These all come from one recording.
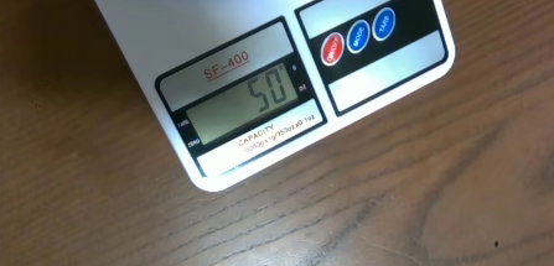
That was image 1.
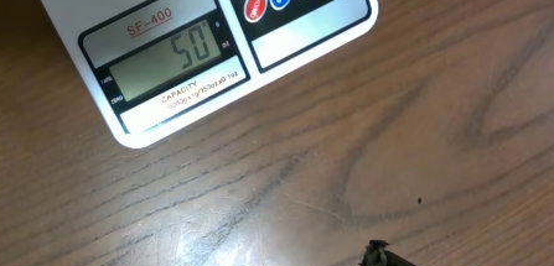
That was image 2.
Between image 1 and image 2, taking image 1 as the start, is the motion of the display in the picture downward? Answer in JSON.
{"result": "no"}
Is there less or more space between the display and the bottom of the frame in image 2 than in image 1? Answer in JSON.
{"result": "more"}
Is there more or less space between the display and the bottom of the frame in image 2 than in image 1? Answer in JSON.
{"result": "more"}
